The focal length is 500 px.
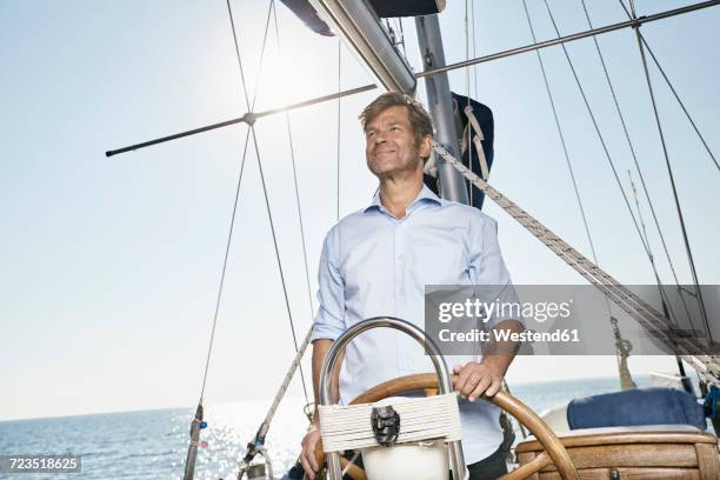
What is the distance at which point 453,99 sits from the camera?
4.70 metres

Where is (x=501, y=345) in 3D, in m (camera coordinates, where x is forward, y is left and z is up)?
(1.07, -0.31, -0.23)

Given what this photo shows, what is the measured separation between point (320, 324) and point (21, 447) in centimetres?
7030

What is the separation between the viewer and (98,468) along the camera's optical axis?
114 feet

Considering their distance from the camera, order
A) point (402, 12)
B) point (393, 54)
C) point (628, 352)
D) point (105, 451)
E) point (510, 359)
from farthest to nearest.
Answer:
point (105, 451), point (628, 352), point (402, 12), point (393, 54), point (510, 359)

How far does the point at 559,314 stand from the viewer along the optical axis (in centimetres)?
194

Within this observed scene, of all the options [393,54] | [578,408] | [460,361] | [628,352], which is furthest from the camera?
[628,352]

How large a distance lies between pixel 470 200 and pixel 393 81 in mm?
2236

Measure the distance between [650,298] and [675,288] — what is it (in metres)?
2.57

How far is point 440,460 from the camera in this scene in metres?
0.79

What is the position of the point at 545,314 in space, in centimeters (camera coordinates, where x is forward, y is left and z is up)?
(185, -69, -28)

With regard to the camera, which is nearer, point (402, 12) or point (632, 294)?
point (632, 294)

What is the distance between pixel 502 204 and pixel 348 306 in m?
2.33

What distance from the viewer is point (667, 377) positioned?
5.75 m

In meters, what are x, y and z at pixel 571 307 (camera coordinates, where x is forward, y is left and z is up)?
(2.10, -0.89, -0.29)

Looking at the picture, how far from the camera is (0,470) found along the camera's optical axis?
2.84 meters

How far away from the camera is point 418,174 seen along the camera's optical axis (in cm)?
151

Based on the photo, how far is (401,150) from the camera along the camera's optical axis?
144cm

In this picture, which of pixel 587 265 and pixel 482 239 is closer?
pixel 482 239

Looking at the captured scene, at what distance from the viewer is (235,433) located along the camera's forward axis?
6594 cm

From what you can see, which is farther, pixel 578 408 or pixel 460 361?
pixel 578 408

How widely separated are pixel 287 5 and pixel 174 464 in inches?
1539

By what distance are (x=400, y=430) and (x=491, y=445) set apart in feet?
1.69
